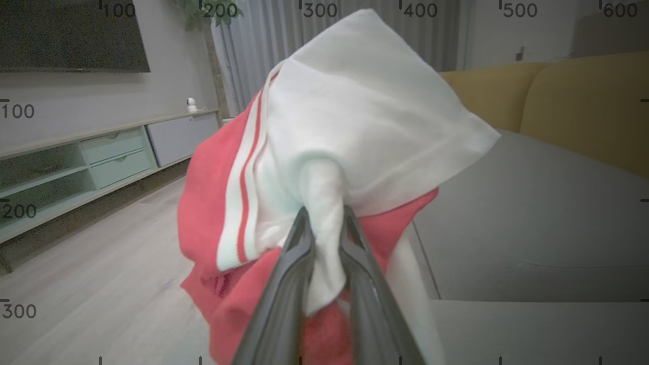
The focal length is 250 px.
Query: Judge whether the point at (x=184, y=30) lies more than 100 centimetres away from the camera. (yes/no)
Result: yes
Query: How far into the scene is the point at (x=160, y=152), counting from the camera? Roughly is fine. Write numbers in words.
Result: one hundred eighty-three centimetres
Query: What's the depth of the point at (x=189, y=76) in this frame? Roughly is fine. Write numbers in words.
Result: two hundred sixty centimetres
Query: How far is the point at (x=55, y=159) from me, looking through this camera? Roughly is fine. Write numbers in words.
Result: one hundred thirty-three centimetres
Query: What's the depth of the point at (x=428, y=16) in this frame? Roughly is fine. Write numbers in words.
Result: two hundred eighty-eight centimetres
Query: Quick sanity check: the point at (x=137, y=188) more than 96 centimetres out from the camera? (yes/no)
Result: yes
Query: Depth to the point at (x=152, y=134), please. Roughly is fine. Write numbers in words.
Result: one hundred seventy-five centimetres
